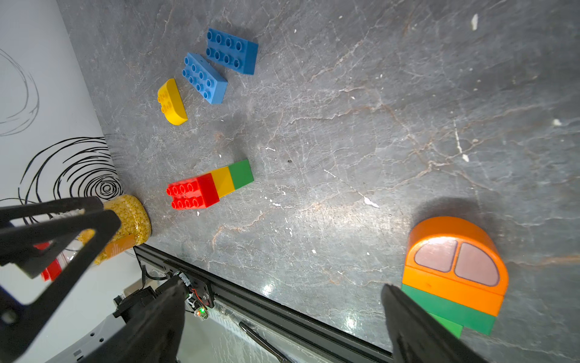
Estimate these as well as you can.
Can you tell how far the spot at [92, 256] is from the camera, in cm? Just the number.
13.7
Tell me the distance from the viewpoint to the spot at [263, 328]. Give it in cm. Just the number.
38.8
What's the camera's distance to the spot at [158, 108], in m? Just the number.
0.380
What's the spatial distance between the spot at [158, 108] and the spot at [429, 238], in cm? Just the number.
44.7
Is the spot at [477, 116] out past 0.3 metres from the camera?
No.
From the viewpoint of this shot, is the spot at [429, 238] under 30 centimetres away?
Yes.
